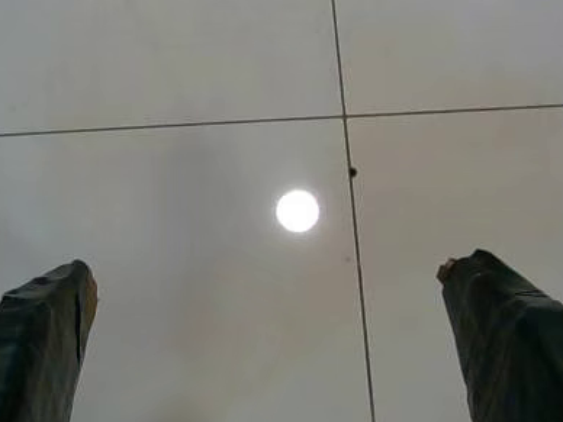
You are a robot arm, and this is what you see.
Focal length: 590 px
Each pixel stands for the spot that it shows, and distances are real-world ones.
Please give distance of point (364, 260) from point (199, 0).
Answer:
47.4 cm
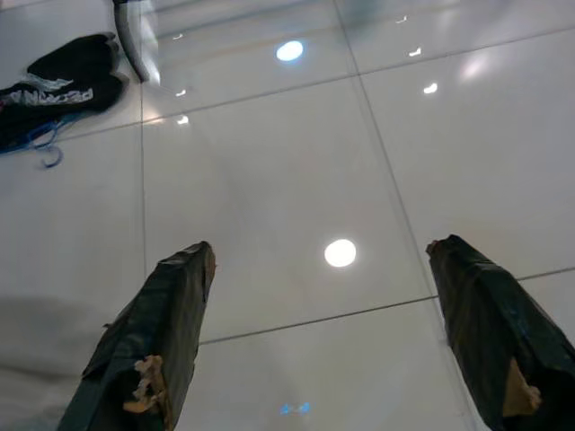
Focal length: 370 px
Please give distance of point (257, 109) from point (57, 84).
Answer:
54.5 cm
